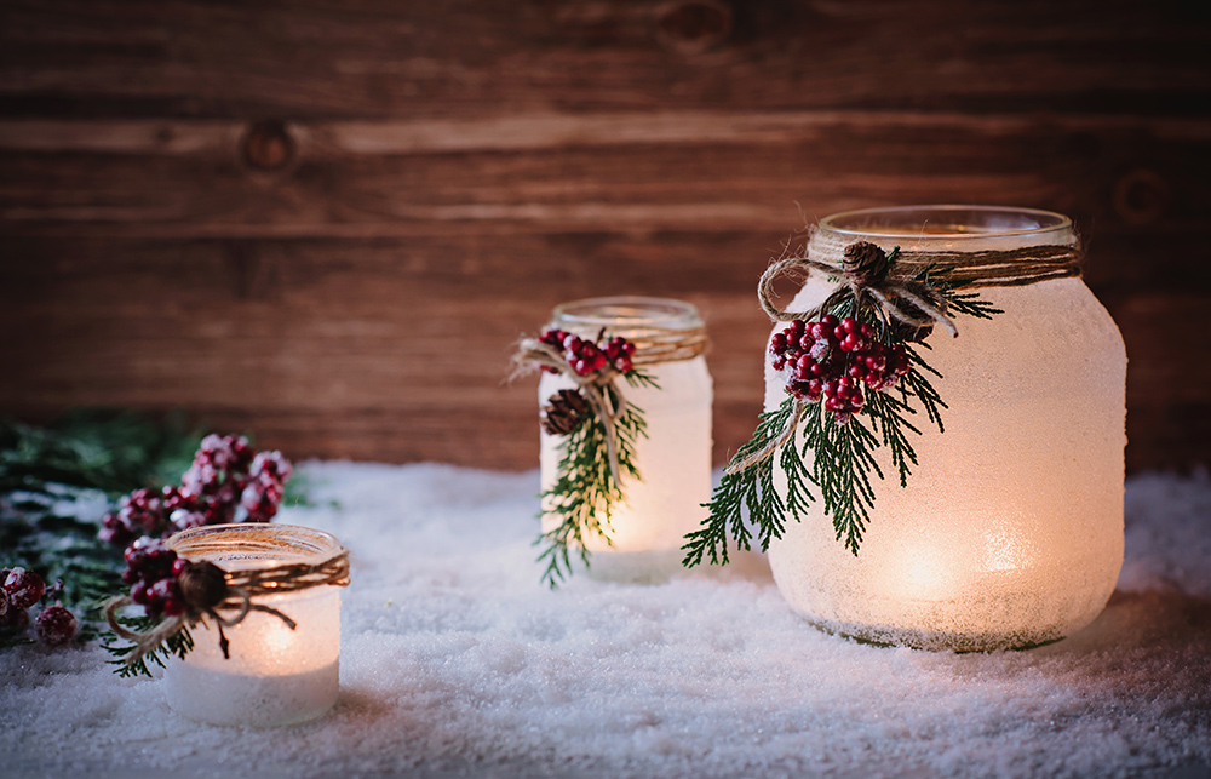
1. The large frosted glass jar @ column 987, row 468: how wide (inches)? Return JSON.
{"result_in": 5.5}
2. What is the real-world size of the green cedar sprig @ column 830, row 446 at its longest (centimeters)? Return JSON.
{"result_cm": 15.0}
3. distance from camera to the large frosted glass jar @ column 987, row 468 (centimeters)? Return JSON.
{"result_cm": 63.0}
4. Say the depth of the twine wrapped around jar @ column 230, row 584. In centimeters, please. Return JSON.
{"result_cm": 58.6}
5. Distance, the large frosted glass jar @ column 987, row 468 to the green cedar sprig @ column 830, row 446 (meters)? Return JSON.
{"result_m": 0.061}
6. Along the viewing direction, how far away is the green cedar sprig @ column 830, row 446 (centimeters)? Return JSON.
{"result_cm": 62.4}
